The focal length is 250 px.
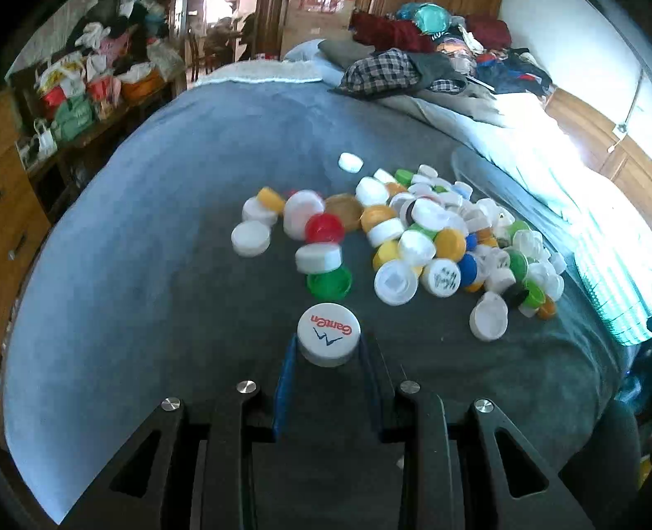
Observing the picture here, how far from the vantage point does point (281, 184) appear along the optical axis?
0.824ft

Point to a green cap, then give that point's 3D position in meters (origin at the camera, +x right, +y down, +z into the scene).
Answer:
[329,281], at (0.002, 0.011, 0.170)

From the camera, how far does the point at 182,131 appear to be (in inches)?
12.40

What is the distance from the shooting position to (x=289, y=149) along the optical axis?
1.010 feet

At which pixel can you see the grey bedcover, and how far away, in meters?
(139, 285), 0.150 meters

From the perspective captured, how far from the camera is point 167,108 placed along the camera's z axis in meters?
0.382

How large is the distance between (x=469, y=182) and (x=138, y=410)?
0.497m

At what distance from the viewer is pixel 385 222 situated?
0.190 metres

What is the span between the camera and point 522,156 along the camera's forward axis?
19.97 inches

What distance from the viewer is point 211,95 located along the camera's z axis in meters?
0.463

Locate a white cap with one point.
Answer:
(329,340)

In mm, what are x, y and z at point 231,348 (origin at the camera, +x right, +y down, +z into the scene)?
(-56, 49, 137)

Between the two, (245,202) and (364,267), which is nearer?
(364,267)

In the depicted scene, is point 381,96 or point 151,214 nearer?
point 151,214

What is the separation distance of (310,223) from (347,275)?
0.050 m

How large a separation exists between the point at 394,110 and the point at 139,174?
640mm

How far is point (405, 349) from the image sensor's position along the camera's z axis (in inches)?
6.01

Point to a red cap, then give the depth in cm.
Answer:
(325, 228), 19.0 cm

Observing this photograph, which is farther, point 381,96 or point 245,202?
point 381,96

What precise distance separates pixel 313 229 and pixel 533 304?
0.217 metres

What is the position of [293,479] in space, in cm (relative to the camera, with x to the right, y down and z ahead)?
(-1.6, 10.7, 9.3)
